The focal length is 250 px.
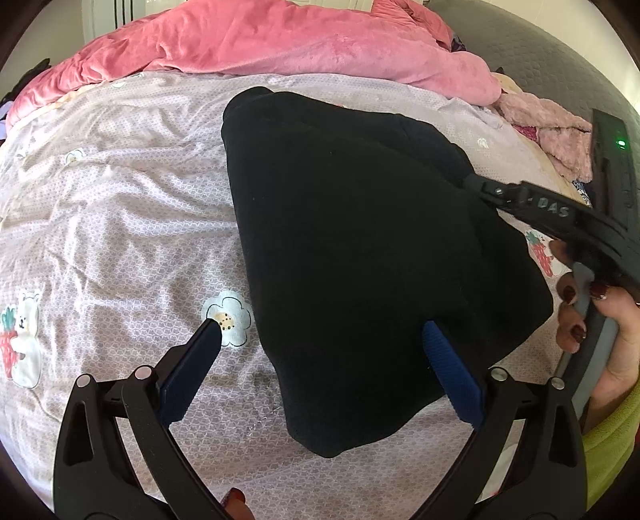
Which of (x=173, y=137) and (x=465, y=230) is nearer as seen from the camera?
(x=465, y=230)

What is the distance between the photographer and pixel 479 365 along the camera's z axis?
0.068 metres

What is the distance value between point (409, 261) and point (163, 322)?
149 mm

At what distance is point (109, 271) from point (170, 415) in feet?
0.429

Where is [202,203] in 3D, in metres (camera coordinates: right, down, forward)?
(-0.091, -0.040, 0.172)

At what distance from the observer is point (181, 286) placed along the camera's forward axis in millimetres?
141

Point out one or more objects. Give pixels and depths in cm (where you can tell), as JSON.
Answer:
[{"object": "black garment", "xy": [360, 239], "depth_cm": 12.3}, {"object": "lilac bedsheet", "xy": [119, 208], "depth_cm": 15.0}, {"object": "pink duvet", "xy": [260, 43]}]

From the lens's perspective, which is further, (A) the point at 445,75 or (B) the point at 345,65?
(A) the point at 445,75

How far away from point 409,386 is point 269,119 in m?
0.192

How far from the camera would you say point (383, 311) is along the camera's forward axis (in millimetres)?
112

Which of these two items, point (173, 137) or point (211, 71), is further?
point (211, 71)

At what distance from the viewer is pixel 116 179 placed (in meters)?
0.160

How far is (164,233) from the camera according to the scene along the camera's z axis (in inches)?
6.03

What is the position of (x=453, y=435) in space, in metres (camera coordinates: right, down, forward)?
(0.089, 0.121, 0.114)

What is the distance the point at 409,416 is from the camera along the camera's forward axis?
9.8 centimetres

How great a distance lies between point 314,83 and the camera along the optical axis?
29.0cm

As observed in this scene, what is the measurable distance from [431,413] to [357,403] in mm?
71

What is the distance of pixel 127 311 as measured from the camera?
0.399 ft
